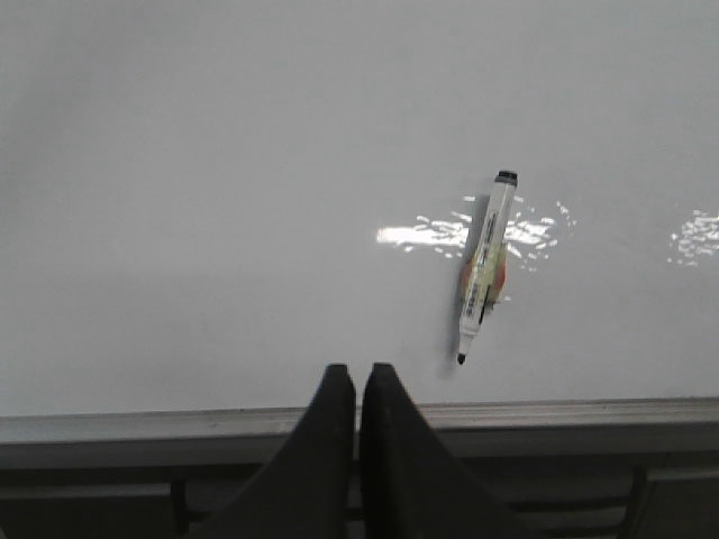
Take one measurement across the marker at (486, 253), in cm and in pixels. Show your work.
Actual span ≈ 13.4 cm
Edge pixels: (461, 363), (506, 171)
Apparent span = √((506 - 461)² + (363 - 171)²) = 197 px
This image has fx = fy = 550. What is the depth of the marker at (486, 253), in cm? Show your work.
Distance = focal length · actual span / apparent span = 550 · 13.4 / 197 = 37.4 cm
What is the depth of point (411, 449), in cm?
8.1
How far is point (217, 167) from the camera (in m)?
0.395
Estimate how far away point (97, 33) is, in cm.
39.6
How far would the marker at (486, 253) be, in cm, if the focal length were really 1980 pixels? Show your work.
Distance = focal length · actual span / apparent span = 1980 · 13.4 / 197 = 134.7 cm
